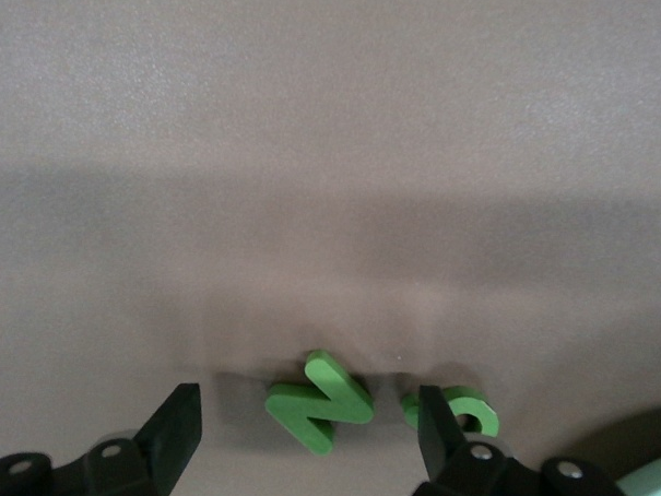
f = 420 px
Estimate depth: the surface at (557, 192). 14.0 centimetres
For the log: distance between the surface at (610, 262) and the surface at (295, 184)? 11.2 centimetres
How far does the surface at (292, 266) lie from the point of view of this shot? 14.9 centimetres
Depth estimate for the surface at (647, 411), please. 15.5 centimetres
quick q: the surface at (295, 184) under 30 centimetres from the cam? yep
